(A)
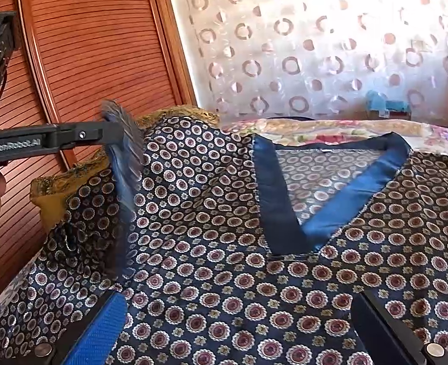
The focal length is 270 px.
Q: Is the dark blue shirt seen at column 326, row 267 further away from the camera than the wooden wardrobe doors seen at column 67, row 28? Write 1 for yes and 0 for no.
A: 0
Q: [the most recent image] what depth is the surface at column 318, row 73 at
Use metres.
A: 1.729 meters
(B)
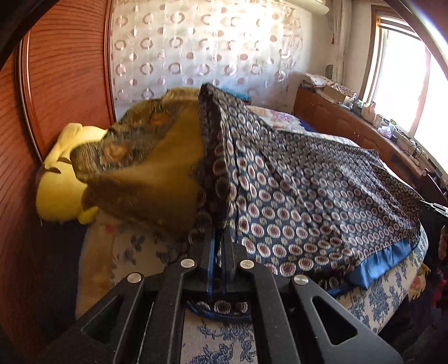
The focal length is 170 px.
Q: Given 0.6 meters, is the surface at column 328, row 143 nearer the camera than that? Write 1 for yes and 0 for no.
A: 1
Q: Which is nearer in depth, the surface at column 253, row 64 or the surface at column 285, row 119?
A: the surface at column 285, row 119
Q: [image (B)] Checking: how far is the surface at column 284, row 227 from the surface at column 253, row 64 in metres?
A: 1.998 meters
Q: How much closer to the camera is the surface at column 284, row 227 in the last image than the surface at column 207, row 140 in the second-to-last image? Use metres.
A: 0.187 meters
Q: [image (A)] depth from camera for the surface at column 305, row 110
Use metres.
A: 1.899 meters
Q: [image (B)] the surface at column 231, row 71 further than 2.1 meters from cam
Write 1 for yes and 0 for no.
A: 0
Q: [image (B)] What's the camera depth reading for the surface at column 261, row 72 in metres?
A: 1.610 meters
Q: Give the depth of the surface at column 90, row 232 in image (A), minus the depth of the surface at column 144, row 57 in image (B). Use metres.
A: -1.034 meters
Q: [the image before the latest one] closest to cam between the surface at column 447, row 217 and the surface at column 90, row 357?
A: the surface at column 90, row 357
